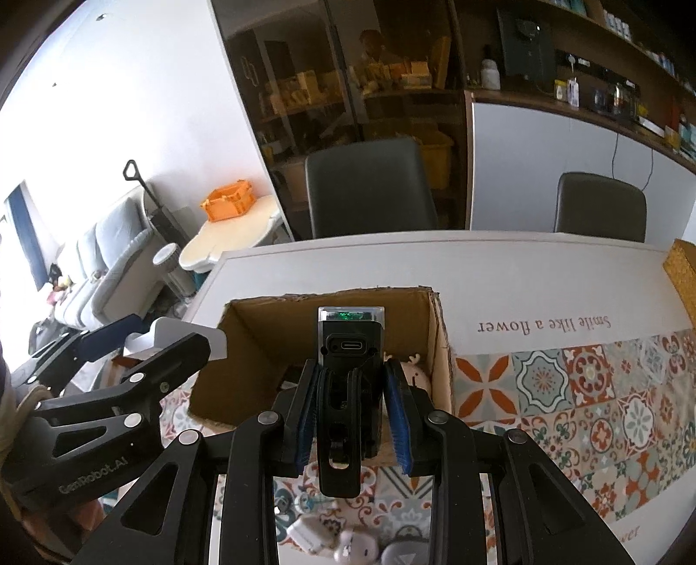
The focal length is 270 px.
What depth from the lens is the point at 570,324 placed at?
333 millimetres

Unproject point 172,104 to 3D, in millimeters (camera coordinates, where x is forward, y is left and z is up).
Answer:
(1025, 1099, 1188)

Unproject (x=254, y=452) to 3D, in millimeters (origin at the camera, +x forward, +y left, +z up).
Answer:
(58, 26, -40)

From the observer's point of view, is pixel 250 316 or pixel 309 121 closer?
pixel 250 316

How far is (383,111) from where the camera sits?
2.918ft

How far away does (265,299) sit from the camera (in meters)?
0.283

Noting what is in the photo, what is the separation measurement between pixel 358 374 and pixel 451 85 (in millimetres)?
1055

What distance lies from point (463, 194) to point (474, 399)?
100.8 centimetres

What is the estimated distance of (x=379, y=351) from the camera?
0.359ft

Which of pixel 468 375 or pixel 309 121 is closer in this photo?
pixel 468 375

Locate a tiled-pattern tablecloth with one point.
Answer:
(587,391)

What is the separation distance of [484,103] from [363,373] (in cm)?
93.9

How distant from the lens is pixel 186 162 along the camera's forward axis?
1.340 meters

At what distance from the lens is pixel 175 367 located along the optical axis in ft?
0.322

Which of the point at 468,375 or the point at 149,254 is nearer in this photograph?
the point at 468,375

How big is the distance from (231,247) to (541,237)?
1.221 metres

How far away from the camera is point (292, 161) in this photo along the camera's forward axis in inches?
42.53

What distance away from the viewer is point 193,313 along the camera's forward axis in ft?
1.754
